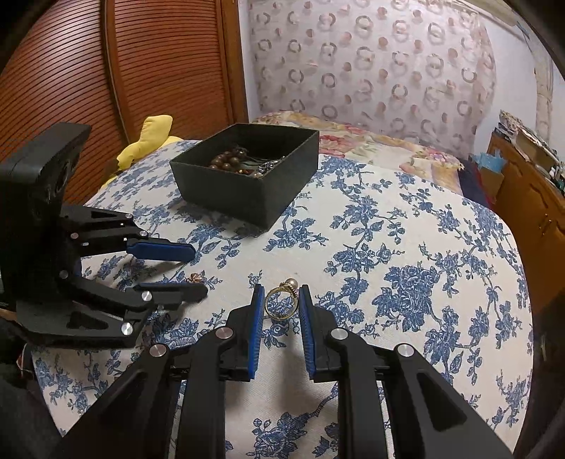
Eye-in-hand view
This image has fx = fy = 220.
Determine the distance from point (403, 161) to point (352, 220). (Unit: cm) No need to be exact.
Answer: About 95 centimeters
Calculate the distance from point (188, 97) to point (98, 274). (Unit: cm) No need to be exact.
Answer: About 110 centimeters
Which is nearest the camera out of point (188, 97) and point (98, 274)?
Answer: Point (98, 274)
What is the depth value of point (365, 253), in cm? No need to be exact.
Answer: About 18 centimeters
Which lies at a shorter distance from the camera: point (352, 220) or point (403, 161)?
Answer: Point (352, 220)
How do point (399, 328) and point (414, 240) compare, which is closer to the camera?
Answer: Point (399, 328)
